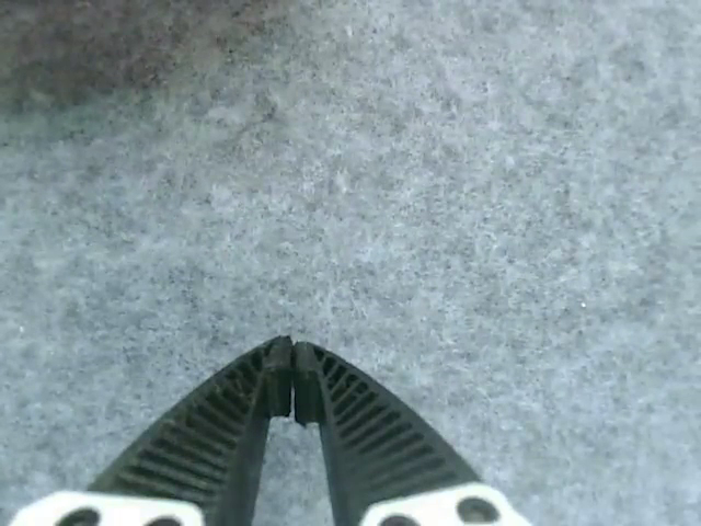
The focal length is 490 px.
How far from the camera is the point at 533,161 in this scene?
151 millimetres

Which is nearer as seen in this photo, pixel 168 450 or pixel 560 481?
pixel 168 450

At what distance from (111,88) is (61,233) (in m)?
0.05

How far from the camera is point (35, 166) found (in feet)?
0.51

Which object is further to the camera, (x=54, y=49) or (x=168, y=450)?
(x=54, y=49)

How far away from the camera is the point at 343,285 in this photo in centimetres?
14.7

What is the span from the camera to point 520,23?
159 millimetres

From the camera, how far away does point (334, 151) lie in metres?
0.15

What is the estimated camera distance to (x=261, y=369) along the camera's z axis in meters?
0.11

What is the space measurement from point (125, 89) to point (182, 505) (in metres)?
0.14

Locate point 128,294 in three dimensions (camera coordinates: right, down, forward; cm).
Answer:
(-6.9, 0.9, 14.8)

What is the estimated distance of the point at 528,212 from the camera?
0.487ft

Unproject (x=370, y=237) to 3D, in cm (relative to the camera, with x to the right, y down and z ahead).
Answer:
(0.4, -0.8, 14.9)

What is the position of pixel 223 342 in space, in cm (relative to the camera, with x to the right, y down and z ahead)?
(-3.9, 2.3, 14.5)

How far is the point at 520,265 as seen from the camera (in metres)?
0.15

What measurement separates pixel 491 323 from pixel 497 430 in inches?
1.16

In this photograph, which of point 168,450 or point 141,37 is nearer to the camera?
point 168,450

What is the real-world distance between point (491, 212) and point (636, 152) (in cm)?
4.8

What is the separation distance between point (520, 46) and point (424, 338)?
9.7cm

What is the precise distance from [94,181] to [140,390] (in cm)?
6.6

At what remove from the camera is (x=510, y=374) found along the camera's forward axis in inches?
5.54
